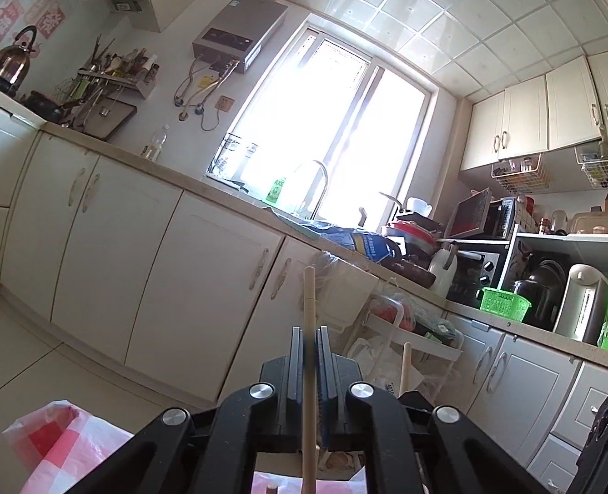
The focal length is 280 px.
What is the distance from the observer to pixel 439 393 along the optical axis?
84.9 centimetres

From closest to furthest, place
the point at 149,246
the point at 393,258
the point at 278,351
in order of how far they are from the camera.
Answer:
the point at 149,246, the point at 278,351, the point at 393,258

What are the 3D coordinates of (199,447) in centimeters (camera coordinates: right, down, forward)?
(-3.0, 5.6, 6.0)

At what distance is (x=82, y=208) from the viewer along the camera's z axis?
0.75 meters

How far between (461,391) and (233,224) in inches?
38.60

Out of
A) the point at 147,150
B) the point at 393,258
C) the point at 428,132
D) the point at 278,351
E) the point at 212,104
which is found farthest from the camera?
the point at 428,132

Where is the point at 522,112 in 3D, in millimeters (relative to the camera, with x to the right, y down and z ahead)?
(1316, -849, 1163)

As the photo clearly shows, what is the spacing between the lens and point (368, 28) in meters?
1.49

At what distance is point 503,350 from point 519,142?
1172 millimetres

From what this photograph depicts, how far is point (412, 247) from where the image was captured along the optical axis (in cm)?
126.8

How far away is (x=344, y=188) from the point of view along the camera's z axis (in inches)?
64.59

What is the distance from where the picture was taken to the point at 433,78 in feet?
5.54

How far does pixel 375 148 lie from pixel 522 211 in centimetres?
98.0

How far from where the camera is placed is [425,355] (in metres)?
0.85

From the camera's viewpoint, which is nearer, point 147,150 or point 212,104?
point 147,150

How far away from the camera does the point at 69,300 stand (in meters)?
0.74

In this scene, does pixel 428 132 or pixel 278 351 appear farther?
pixel 428 132

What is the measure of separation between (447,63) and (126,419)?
2551 mm

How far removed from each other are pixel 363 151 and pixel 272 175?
60.4cm

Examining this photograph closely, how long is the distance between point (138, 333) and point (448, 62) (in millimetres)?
2329

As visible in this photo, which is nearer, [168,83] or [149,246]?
[149,246]

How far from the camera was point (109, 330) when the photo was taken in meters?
0.79

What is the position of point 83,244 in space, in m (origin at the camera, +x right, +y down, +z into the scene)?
(-0.766, -0.023, 0.756)
